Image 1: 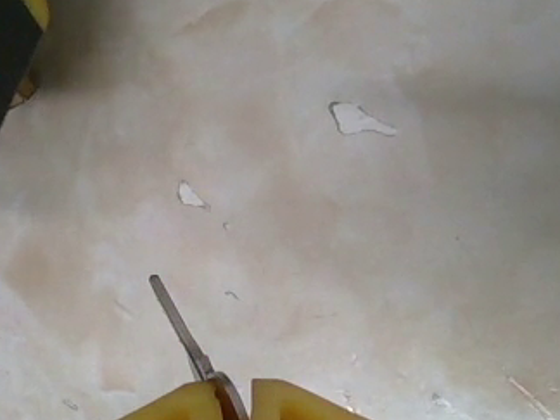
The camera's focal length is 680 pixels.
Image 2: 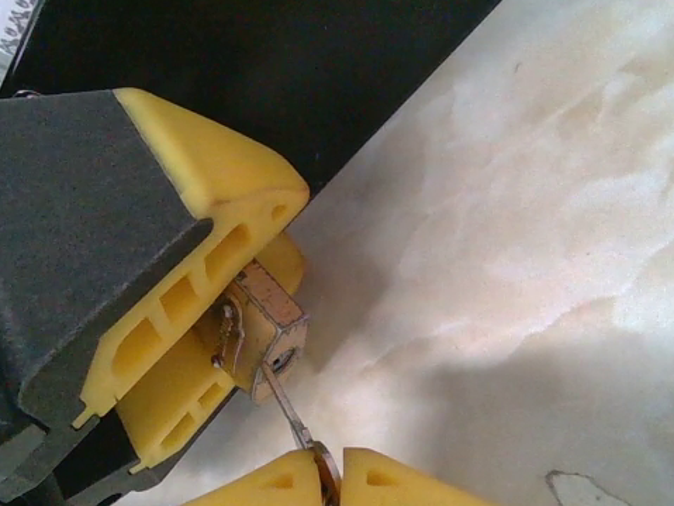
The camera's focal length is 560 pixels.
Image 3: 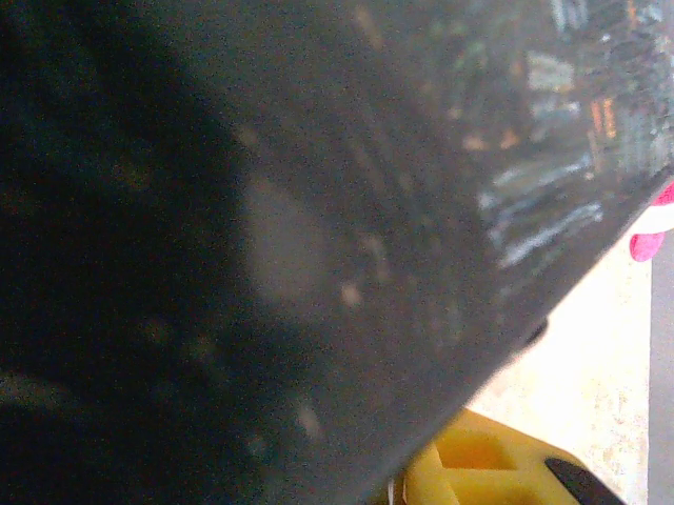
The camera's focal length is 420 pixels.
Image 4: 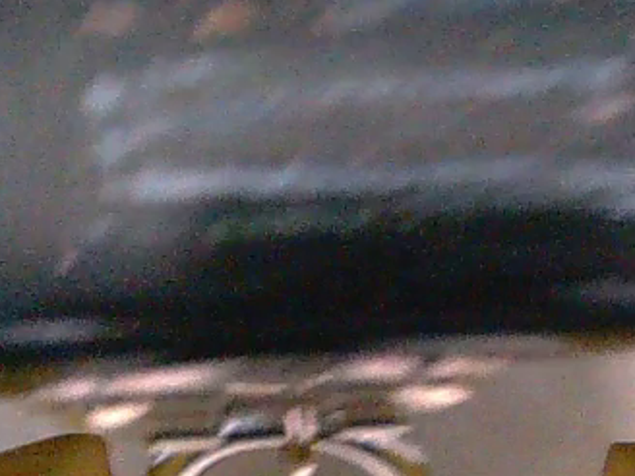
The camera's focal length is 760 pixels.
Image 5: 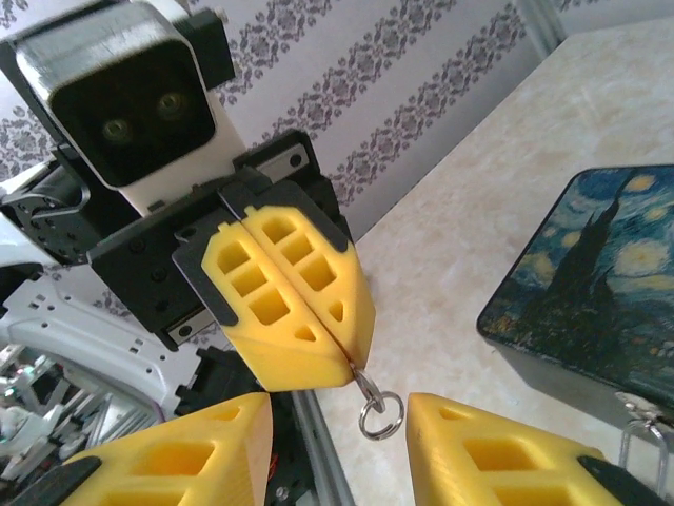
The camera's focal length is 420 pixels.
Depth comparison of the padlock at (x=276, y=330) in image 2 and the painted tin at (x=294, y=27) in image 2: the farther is the painted tin.
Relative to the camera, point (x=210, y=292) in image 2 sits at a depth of 10.1 centimetres.
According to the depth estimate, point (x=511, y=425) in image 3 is 21.7 centimetres from the camera.
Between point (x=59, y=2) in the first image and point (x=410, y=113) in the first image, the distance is 12.4 centimetres.
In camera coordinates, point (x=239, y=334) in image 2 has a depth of 10.9 centimetres.
